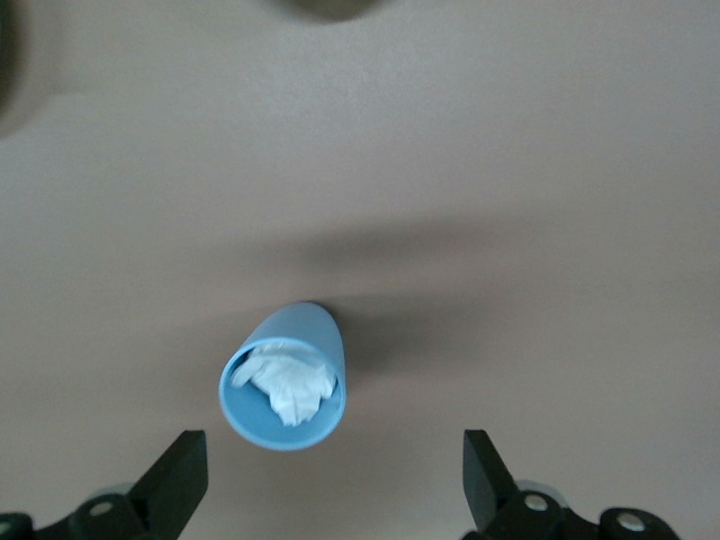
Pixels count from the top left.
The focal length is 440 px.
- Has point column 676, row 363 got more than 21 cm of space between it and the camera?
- yes
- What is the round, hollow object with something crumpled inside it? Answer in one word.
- Cup
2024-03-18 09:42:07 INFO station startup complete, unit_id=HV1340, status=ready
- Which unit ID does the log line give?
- HV1340
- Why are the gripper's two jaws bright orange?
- The gripper's jaws are black, not bright orange.
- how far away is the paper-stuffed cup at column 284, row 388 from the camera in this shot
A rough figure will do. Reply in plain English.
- It's 30 cm away.
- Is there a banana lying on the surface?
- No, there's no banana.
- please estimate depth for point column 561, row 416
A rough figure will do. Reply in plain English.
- Roughly 40 cm.
